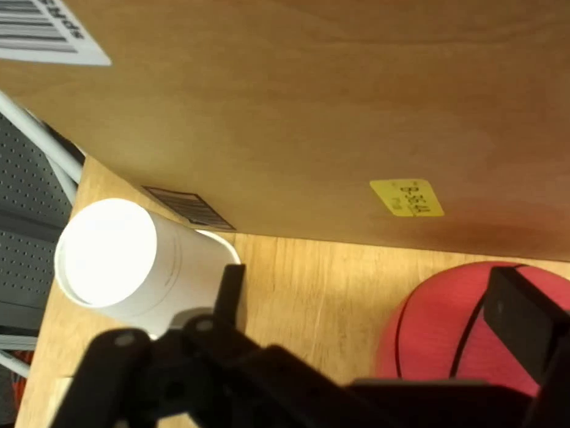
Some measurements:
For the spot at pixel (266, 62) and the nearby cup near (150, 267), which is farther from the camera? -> The nearby cup near (150, 267)
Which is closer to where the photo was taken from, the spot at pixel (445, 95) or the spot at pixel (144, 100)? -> The spot at pixel (445, 95)
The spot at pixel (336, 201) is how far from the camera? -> About 23.3 centimetres
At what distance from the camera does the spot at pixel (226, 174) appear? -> About 22.2 centimetres
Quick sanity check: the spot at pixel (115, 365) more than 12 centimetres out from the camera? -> No
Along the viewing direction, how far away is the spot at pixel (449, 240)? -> About 26.8 centimetres
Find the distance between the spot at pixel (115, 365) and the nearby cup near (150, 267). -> About 13.4 centimetres
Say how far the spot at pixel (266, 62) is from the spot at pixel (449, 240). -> About 18.4 centimetres
